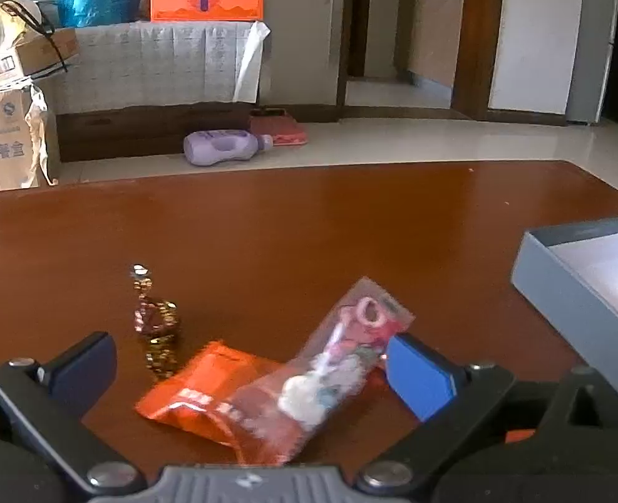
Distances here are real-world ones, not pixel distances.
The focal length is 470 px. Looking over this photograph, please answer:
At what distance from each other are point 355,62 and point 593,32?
77.72 inches

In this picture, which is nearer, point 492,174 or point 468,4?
point 492,174

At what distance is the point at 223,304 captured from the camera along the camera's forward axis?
0.283 m

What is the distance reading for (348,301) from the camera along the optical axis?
0.243m

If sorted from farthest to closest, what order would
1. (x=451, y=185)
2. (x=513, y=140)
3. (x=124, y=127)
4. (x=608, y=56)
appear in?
1. (x=608, y=56)
2. (x=513, y=140)
3. (x=124, y=127)
4. (x=451, y=185)

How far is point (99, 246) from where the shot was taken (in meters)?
0.326

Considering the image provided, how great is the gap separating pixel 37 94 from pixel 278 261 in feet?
3.799

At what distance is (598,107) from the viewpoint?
311.2 centimetres

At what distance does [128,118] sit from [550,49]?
2.705m

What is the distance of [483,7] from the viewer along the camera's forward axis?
241.7 centimetres

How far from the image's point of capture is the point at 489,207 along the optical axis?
44.1cm

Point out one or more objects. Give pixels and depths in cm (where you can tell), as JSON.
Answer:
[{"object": "brown table", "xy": [301, 233], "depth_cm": 36.5}, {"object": "purple bottle", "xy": [226, 146], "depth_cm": 167.2}, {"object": "gold-wrapped candy", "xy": [156, 327], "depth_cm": 24.2}, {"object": "grey box", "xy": [552, 271], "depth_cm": 28.0}, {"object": "orange packet", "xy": [201, 391], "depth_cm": 20.0}, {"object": "clear pink packet", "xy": [332, 360]}]

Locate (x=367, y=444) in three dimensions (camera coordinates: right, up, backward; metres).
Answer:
(0.029, -0.090, -0.204)

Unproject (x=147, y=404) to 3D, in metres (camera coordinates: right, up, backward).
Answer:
(-0.075, -0.074, -0.205)

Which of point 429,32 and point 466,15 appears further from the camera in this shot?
point 429,32

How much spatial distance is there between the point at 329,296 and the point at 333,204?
135 millimetres

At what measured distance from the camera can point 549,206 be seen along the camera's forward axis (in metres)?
0.459

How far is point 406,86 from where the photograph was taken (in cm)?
338.3
